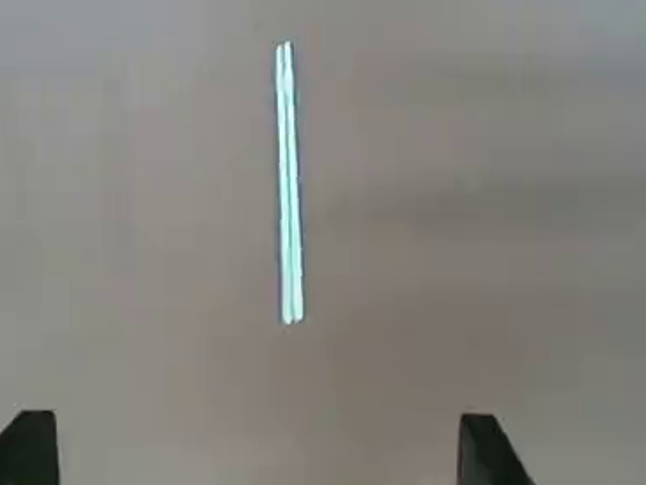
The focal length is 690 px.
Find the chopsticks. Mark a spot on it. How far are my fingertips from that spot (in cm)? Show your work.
Where the fingertips would meet: pixel (262, 423), depth ≈ 15.6 cm
Chopsticks: pixel (287, 183), depth ≈ 55.4 cm
Ahead = object depth − fingertip depth = 55.4 − 15.6 = 39.8 cm
Right of the fingertips ≈ -0.1 cm
Down from the fingertips ≈ -6.5 cm
Straight-line distance = √(ahead² + right² + down²) = √(39.8² + (-0.1)² + (-6.5)²) = 40.3 cm
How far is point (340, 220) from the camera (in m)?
0.562
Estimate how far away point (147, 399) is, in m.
0.595
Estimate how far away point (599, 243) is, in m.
0.570
